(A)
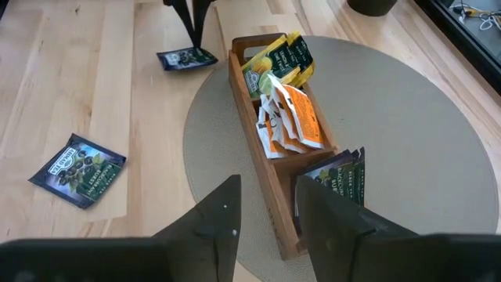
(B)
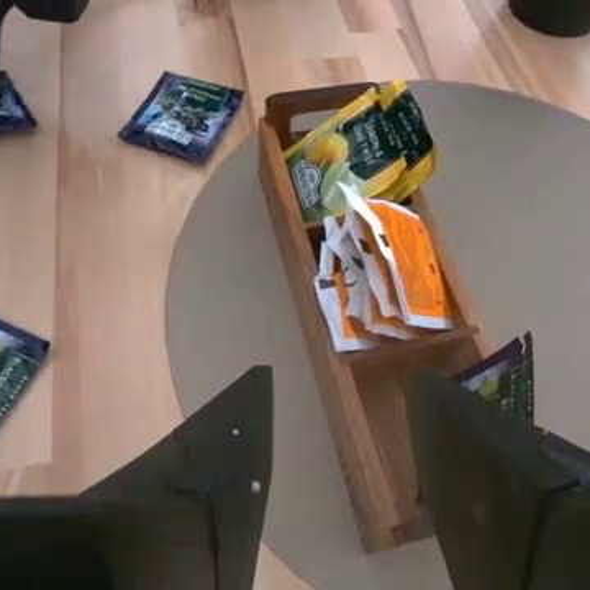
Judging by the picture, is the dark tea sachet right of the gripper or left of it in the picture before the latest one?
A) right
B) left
B
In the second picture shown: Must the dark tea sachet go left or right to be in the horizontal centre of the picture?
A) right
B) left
B
